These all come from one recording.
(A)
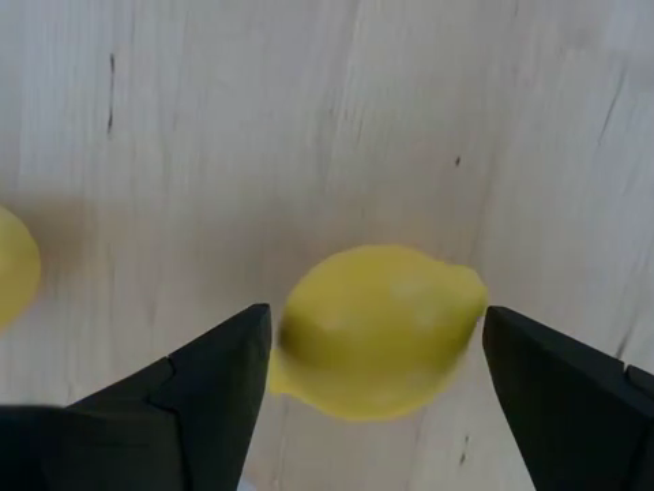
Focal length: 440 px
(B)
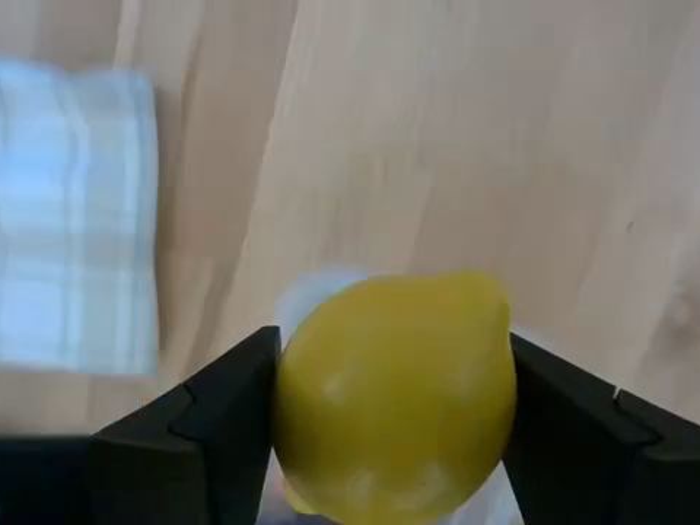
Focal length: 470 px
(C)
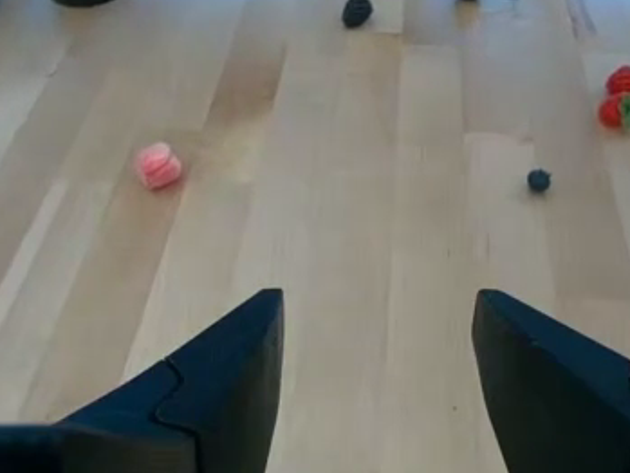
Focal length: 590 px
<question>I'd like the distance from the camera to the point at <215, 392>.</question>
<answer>about 6.8 centimeters</answer>
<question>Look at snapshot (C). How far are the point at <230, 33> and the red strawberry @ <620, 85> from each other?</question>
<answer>about 31.3 centimeters</answer>
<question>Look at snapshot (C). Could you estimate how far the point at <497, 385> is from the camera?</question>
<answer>about 9.5 centimeters</answer>
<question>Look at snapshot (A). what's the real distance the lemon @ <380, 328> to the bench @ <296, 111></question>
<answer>about 6.3 centimeters</answer>
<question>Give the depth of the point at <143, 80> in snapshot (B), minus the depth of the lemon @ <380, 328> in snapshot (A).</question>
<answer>12.8 centimeters</answer>
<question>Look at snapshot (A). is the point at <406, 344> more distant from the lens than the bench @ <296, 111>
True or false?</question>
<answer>false</answer>
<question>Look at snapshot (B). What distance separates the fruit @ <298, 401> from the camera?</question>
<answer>about 7.8 centimeters</answer>
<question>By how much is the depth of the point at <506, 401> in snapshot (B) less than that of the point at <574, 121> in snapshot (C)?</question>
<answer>33.1 centimeters</answer>
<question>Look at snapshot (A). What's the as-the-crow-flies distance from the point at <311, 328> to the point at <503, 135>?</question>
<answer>about 7.5 centimeters</answer>
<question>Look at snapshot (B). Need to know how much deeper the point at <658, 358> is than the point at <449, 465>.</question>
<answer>about 19.5 centimeters</answer>
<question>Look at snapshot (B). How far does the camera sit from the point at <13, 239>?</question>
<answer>about 22.1 centimeters</answer>
